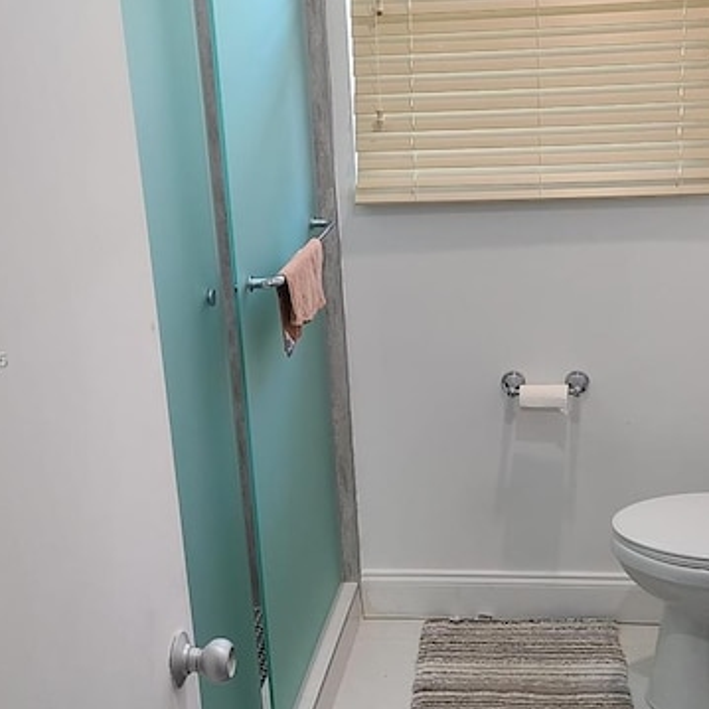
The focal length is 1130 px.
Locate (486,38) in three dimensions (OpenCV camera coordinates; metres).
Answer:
(0.32, -0.75, 2.69)

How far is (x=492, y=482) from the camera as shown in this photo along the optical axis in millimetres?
3029

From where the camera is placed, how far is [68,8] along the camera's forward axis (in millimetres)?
1031

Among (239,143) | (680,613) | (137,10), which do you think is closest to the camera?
(137,10)

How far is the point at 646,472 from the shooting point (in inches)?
116

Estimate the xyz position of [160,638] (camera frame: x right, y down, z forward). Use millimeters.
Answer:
(-216, 318, 1271)

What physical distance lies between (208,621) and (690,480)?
4.74 ft

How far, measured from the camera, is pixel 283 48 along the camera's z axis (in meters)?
2.47

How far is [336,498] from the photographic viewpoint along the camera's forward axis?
306 cm

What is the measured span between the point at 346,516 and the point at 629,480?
769mm

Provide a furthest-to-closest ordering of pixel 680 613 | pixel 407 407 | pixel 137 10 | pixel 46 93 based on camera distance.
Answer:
pixel 407 407
pixel 680 613
pixel 137 10
pixel 46 93

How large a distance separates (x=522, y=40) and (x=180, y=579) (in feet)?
5.83

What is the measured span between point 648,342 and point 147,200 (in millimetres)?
1540

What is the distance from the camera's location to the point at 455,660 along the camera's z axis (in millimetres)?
2915

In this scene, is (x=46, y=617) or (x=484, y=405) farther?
(x=484, y=405)

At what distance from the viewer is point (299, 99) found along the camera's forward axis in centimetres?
264

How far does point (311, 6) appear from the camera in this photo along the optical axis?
271cm

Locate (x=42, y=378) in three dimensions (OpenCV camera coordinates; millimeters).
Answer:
(-270, 21, 990)

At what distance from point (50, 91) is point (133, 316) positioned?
27 cm

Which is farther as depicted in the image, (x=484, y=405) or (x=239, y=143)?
(x=484, y=405)

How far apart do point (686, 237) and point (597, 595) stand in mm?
993

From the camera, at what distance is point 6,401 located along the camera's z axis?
36.7 inches

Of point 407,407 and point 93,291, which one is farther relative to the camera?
point 407,407
